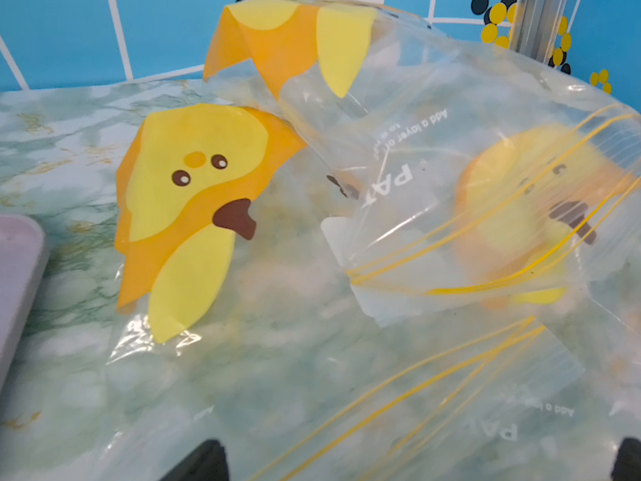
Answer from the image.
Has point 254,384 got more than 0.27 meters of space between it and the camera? no
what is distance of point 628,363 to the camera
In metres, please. Looking through the camera, point 628,363 is about 0.173 meters away.
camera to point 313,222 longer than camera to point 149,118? yes
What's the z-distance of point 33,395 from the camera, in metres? In this image, the depth of point 33,395 is roughly 0.199 meters.
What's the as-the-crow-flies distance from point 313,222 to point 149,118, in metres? Going straight from point 313,222 to point 149,118 covers 0.097 meters.
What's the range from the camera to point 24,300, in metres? The z-distance from the camera to point 24,300 is 0.221 meters.
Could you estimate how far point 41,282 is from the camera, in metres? The depth of point 41,282 is 0.240 meters.
